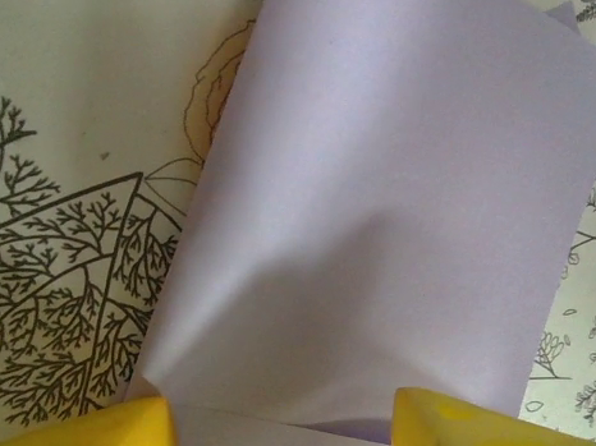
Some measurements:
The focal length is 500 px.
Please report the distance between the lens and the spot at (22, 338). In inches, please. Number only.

3.1

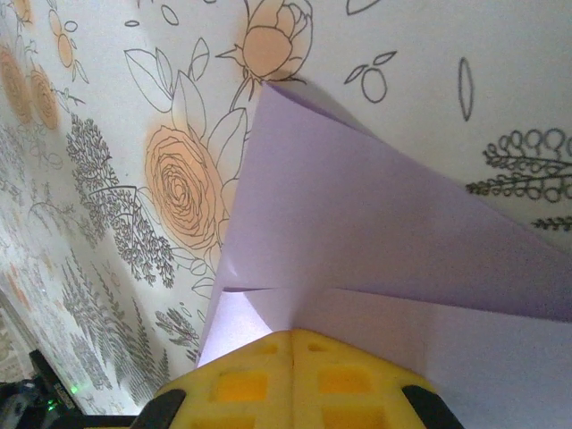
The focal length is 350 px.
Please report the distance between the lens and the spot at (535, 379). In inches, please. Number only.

2.2

